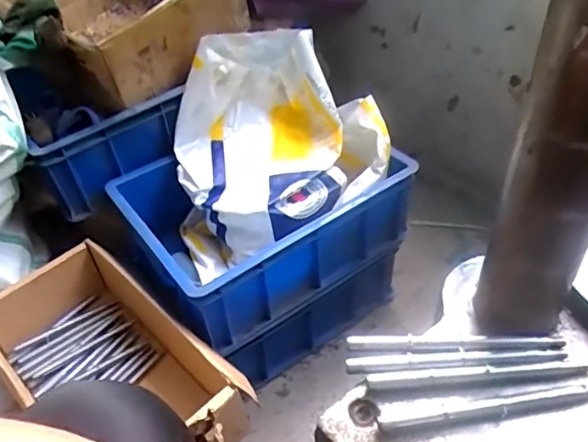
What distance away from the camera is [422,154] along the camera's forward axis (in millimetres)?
1275

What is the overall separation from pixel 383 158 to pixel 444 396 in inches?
18.49

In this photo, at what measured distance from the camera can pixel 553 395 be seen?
0.41 metres

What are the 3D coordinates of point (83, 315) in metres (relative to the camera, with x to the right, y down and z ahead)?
(-0.326, 0.147, 0.877)

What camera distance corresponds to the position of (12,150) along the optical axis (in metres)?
0.75

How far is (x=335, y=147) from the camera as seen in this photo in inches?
35.00

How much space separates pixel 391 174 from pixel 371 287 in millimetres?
215

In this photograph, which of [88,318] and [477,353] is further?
[88,318]

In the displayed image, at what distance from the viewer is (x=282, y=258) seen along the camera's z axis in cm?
77.1

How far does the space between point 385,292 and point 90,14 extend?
711 mm

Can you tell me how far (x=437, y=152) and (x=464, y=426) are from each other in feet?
3.04

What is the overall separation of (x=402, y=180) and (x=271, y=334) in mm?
299

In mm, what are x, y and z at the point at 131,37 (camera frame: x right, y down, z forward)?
(-217, -244, 756)

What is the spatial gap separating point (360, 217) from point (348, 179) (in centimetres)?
7.4

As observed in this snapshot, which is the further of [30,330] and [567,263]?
[30,330]

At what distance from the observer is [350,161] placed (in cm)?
89.3

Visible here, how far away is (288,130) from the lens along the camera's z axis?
97.3cm

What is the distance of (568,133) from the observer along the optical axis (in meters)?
0.33

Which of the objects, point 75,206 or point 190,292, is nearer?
point 190,292

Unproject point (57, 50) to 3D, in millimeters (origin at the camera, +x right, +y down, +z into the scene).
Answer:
(-327, -235, 782)

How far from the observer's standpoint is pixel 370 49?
4.173ft

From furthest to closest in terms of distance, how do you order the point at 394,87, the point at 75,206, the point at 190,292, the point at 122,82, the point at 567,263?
1. the point at 394,87
2. the point at 75,206
3. the point at 122,82
4. the point at 190,292
5. the point at 567,263

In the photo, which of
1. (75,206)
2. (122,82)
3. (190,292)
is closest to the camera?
(190,292)
